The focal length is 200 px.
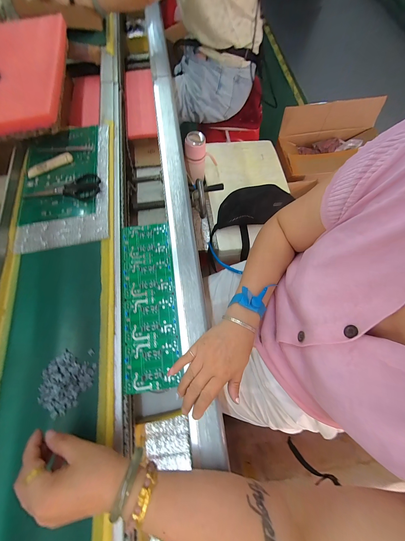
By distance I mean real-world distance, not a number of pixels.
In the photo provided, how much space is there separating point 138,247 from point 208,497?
0.361m

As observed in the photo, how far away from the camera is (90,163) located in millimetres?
427

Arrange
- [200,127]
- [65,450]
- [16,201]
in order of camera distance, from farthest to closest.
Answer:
[200,127] → [16,201] → [65,450]

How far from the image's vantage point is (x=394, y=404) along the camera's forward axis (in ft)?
0.587

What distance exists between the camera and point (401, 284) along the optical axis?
18.7 centimetres

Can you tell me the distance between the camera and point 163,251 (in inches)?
14.89

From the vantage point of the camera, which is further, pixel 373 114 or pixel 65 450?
pixel 373 114

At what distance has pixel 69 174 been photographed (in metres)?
0.420

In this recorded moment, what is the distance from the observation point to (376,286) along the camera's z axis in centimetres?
20.3

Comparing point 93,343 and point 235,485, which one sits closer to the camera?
point 235,485

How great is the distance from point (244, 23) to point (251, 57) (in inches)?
3.84

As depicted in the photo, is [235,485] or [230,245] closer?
[235,485]

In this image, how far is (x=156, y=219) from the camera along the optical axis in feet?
1.720

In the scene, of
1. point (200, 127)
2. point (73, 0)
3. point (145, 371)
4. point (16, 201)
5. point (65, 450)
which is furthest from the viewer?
point (200, 127)

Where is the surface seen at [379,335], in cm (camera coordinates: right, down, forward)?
(19.8, 7.2, 22.3)

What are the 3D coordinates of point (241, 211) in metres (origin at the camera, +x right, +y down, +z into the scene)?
(0.120, -0.184, 0.618)

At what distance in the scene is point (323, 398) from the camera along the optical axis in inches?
9.52

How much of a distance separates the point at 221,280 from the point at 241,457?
55.6 cm

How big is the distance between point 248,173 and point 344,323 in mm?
639

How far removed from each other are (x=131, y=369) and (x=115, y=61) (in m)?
0.788

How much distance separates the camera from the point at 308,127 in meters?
1.007

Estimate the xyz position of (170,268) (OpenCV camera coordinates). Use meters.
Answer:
(-0.059, -0.004, 0.369)

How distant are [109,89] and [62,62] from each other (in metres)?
0.106
